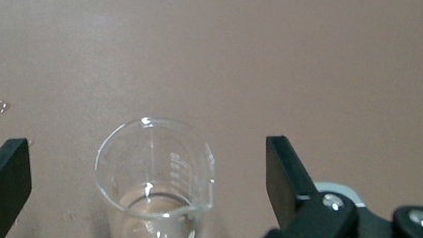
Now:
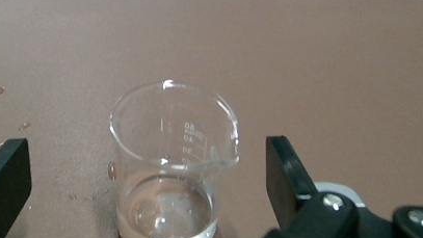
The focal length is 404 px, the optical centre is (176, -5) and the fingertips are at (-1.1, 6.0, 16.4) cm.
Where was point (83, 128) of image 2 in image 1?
[84, 144]
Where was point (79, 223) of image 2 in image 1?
out of view
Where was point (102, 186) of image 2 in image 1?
[100, 205]
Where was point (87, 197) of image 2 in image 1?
[86, 217]
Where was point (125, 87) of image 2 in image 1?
[125, 97]
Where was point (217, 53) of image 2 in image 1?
[217, 56]
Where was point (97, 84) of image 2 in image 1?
[98, 96]
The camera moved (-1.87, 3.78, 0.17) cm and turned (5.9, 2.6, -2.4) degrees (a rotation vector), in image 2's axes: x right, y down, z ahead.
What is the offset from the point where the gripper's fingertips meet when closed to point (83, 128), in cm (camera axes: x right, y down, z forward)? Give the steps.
In image 1: (84, 144)
Lens distortion: small
Without the rotation = (84, 144) rotated by (-5.9, -2.6, 2.4) degrees = (52, 191)
Shift in y = 191 - 128 = 63 px
Pixels from centre = 191 - (-5) = 196 px
Depth = (focal length * move down - pixels from centre * move ahead) / shift = (404 * 3.78 - 196 * 0.17) / 63 = (1527.12 - 33.32) / 63 = 1493.8 / 63 = 23.7 cm
Right of the camera = (x - centre x) * depth / focal length = (83 - 176) * 23.7 / 404 = -5.5 cm
Down from the camera = (y - centre y) * depth / focal length = (128 - (-5)) * 23.7 / 404 = 7.8 cm
Offset = (right, down, depth) - fingertips = (-5.5, 7.8, 23.7) - (-1.1, 6.0, 16.4) = (-4.4, 1.8, 7.3) cm
Would the fingertips close on that exact spot? no
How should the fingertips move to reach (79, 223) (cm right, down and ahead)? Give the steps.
In image 1: out of view, so can't triangulate
Estimated depth: about 18.1 cm
Right of the camera: about -4.4 cm
Down from the camera: about 10.4 cm
Offset = (right, down, depth) - fingertips = (-4.4, 10.4, 18.1) - (-1.1, 6.0, 16.4) = (-3.3, 4.4, 1.7) cm
Would the fingertips close on that exact spot? no
